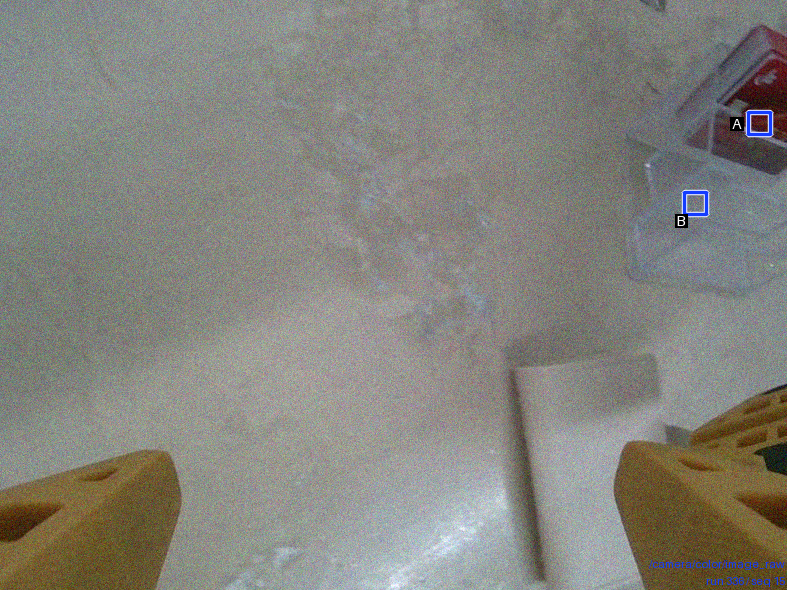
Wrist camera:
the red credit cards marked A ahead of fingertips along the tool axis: 8.5 in
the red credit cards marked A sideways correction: 8.2 in right
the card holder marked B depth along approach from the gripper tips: 9.7 in
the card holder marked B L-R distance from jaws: 8.1 in right
